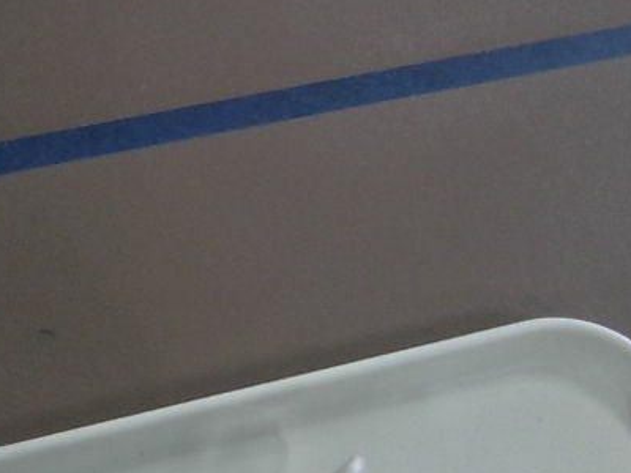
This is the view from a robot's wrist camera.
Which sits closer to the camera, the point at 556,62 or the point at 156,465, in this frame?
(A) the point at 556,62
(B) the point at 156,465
(B) the point at 156,465
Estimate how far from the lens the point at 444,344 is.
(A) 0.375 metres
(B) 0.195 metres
(B) 0.195 metres
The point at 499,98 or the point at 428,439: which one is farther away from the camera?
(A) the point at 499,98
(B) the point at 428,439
(A) the point at 499,98
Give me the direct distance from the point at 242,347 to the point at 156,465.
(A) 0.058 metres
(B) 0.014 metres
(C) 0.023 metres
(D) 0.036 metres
(D) 0.036 metres
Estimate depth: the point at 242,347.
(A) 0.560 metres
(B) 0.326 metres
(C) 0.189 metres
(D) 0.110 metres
(C) 0.189 metres
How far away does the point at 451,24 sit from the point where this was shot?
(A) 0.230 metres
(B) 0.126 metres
(A) 0.230 metres
